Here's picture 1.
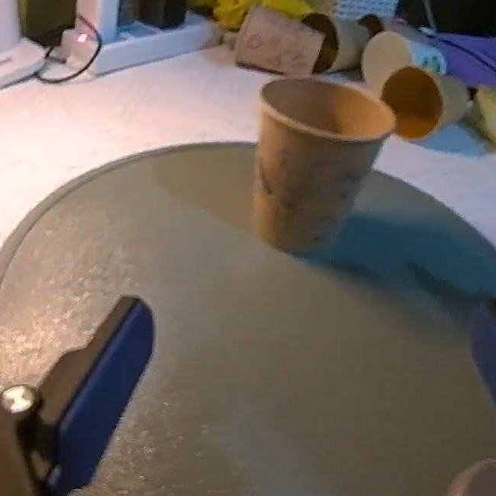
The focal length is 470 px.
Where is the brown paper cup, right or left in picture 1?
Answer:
right
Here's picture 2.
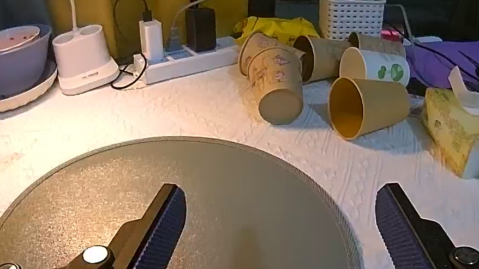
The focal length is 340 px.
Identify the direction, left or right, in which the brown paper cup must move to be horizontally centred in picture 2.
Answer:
left
